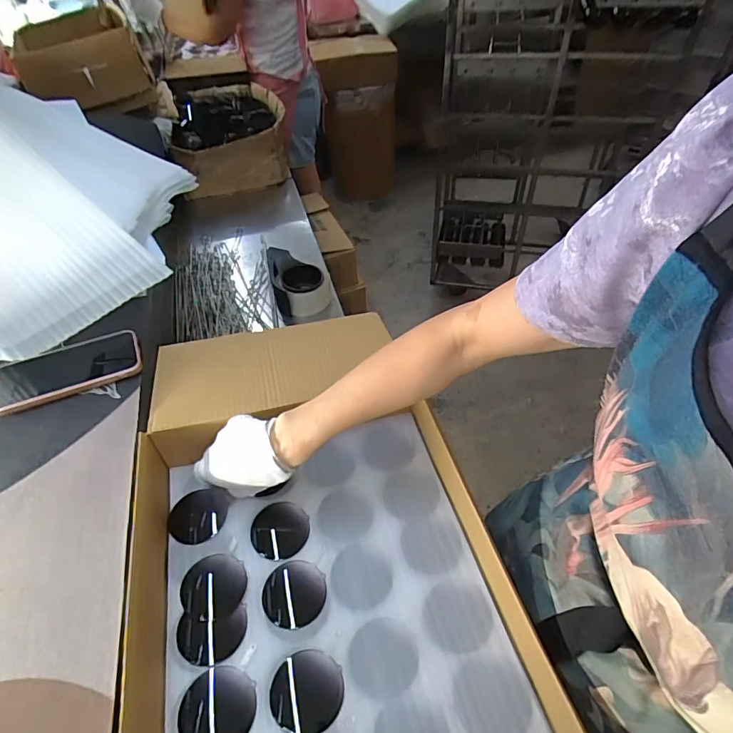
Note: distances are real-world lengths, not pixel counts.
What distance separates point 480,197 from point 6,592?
8.207ft

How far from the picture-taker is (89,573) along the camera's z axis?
1.327 feet

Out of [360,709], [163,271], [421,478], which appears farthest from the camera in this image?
[163,271]

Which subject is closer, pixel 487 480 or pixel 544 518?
pixel 544 518

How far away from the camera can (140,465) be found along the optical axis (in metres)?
0.484

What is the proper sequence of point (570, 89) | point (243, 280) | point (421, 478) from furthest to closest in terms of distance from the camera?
point (570, 89) > point (243, 280) > point (421, 478)

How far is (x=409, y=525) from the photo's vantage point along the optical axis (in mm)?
510

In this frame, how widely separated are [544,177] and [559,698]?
2108 mm

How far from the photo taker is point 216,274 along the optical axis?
0.933 m

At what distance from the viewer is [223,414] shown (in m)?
0.527

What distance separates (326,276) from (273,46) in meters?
1.172

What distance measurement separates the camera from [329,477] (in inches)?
21.81

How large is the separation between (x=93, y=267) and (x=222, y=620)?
48.9 cm

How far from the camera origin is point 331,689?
411 millimetres

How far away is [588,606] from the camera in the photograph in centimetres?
35.1

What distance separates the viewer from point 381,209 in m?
2.624

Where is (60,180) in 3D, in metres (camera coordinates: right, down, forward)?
(-0.479, -0.290, 0.713)

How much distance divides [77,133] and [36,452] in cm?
66.5

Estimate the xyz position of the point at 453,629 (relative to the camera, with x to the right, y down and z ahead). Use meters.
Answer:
(0.083, 0.253, 0.439)

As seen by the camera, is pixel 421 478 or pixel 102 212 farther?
pixel 102 212

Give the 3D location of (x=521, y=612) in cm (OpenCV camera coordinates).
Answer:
(15.1, 24.0, 44.4)

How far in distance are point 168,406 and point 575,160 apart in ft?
7.714

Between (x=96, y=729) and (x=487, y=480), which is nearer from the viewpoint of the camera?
(x=96, y=729)
